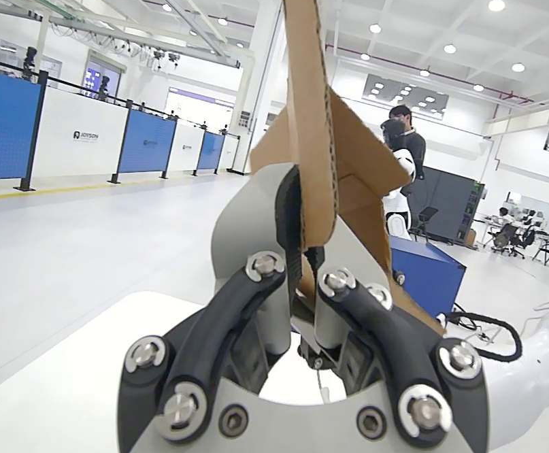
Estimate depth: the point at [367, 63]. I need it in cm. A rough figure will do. 736 centimeters
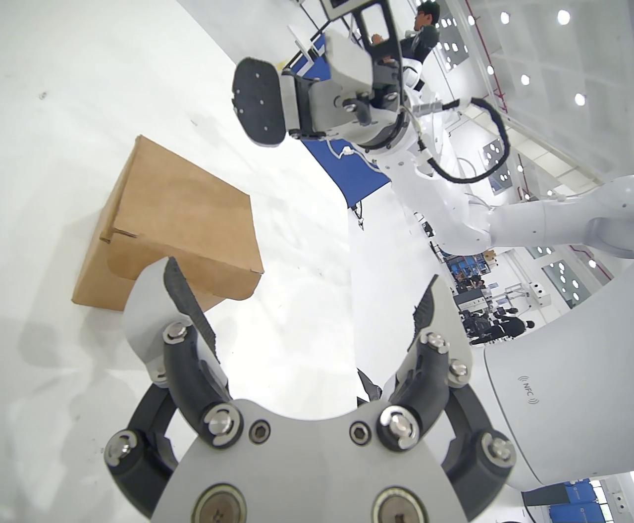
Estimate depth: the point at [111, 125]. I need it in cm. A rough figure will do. 21 centimeters
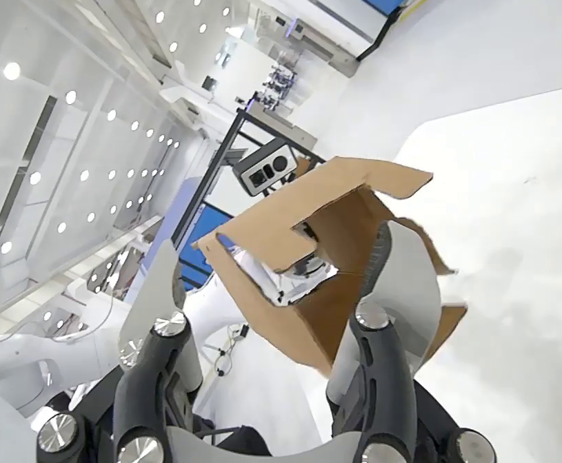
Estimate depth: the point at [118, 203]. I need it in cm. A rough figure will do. 609 centimeters
